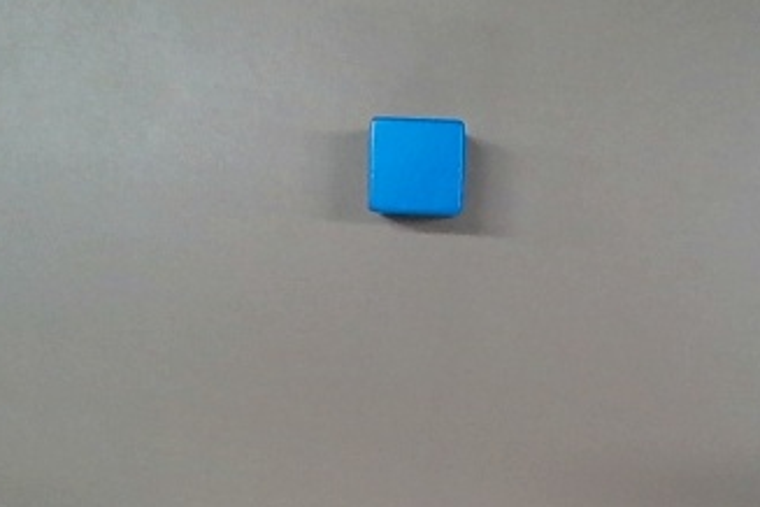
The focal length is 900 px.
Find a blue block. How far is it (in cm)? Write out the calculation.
Pixel: (414, 152)
Edges: (416, 119), (416, 215)
Size in the image = 215 - 119 = 96 px
Actual size ≈ 5.0 cm
Distance = focal length × actual size / size in the image = 900 × 5.0 / 96 = 46.9 cm
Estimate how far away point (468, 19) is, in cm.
51.5
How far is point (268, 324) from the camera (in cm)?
54.2
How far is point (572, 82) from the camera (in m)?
0.521
